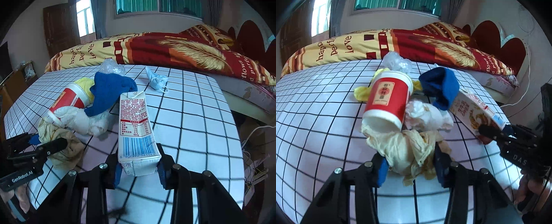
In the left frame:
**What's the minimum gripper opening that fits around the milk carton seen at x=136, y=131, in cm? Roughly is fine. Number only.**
3

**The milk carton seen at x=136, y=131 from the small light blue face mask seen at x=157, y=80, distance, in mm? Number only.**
158

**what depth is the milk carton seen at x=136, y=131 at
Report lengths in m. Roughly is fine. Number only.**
0.11

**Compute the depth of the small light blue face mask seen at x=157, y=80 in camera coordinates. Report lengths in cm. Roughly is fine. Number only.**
22

